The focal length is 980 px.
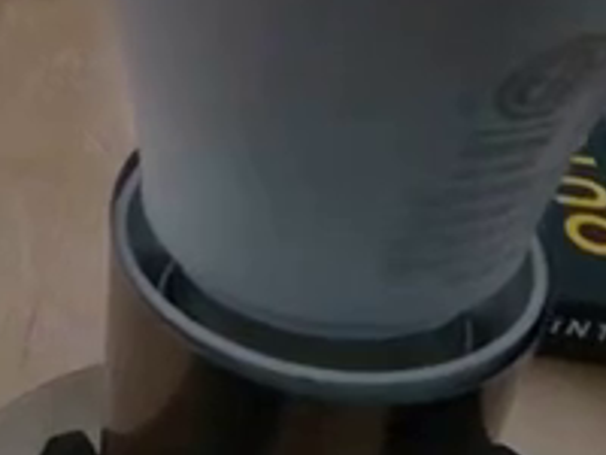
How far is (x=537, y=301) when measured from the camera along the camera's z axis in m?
0.081

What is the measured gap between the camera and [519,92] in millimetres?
56

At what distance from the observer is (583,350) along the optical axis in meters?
0.195

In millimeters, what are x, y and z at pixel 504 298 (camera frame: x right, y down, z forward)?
(15, 6, 78)

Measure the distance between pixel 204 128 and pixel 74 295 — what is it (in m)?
0.133

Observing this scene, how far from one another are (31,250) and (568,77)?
0.155 meters

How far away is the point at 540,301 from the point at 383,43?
36mm

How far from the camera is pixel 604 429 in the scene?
18.6cm

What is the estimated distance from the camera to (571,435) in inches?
7.23

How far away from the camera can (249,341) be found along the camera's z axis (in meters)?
0.071

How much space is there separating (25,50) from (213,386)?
208mm

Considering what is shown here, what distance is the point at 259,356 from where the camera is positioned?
70 mm

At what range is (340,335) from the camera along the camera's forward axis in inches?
2.79

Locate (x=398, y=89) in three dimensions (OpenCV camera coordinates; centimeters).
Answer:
(0.5, -0.7, 5.4)

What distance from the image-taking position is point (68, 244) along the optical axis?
0.652 ft

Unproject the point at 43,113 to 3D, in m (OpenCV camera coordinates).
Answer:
(-0.063, -0.028, 0.236)

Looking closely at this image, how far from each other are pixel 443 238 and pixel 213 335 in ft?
0.059

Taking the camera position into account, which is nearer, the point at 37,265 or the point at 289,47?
the point at 289,47

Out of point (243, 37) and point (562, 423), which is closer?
point (243, 37)

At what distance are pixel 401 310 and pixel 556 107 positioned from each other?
1.9 centimetres
